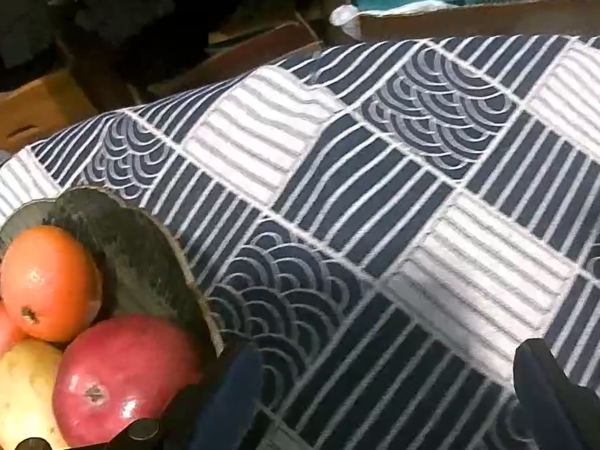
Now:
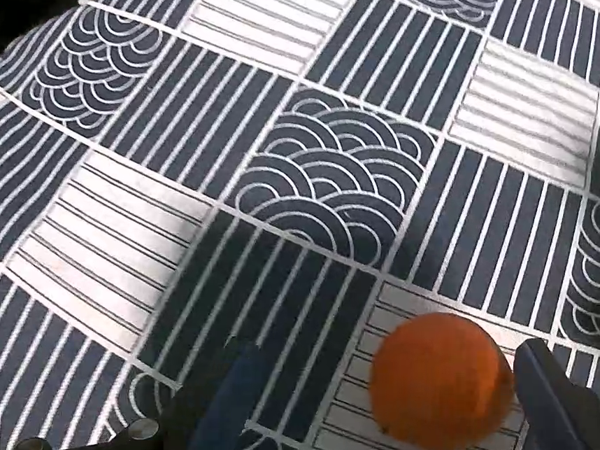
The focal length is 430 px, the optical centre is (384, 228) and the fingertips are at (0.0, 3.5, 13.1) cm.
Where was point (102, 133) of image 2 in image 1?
[466, 178]
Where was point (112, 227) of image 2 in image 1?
[490, 269]
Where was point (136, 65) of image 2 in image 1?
[487, 122]
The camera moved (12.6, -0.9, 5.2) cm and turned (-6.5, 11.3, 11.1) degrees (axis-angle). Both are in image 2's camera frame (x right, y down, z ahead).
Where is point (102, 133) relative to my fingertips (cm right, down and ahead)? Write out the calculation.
In image 1: (466, 178)
Lens distortion: too large to triangulate
Estimated depth ~ 16.9 cm
Right of the camera ~ -13.4 cm
Down from the camera ~ -4.6 cm
From the fingertips = (right, down, depth) - fingertips = (-13.4, -4.6, 16.9) - (0.0, 3.5, 13.1) = (-13.4, -8.1, 3.8) cm
If I closed now, would that point be between the fingertips? no
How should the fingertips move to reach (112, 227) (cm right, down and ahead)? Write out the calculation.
In image 1: (490, 269)
Lens distortion: too large to triangulate
Estimated depth ~ 15.5 cm
Right of the camera ~ -11.5 cm
Down from the camera ~ 0.0 cm
From the fingertips = (right, down, depth) - fingertips = (-11.5, 0.0, 15.5) - (0.0, 3.5, 13.1) = (-11.5, -3.5, 2.4) cm
If I closed now, would that point be between the fingertips? no
